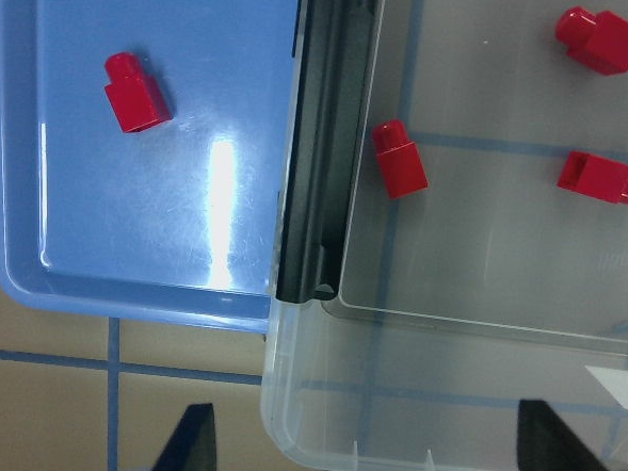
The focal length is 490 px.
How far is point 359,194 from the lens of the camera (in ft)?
1.358

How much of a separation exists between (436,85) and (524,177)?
10.6cm

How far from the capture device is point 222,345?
17.75 inches

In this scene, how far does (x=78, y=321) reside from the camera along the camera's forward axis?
45.0 cm

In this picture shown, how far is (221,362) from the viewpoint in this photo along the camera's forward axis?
0.455 m

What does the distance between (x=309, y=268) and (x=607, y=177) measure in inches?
10.38

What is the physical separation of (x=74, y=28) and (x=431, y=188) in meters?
0.315

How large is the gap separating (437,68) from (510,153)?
92 mm

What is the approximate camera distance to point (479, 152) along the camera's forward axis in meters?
0.404

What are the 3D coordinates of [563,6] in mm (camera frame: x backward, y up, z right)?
(-378, 178, 194)

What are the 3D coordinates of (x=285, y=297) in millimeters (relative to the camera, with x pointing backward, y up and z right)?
(-250, -31, -14)

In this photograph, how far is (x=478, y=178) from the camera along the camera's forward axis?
409 mm

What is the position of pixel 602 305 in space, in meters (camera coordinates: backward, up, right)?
(-0.430, -0.062, 0.255)

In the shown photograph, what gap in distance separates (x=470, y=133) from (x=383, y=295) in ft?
0.509

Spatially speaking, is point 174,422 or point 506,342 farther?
point 174,422

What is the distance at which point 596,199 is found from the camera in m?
0.410

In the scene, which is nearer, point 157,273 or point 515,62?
point 515,62

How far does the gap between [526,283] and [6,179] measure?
0.440 m

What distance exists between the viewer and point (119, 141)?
0.415 meters

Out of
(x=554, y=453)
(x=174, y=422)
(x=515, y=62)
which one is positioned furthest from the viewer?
(x=174, y=422)

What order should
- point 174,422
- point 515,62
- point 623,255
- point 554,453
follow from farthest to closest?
1. point 174,422
2. point 623,255
3. point 515,62
4. point 554,453

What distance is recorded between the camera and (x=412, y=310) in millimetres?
436
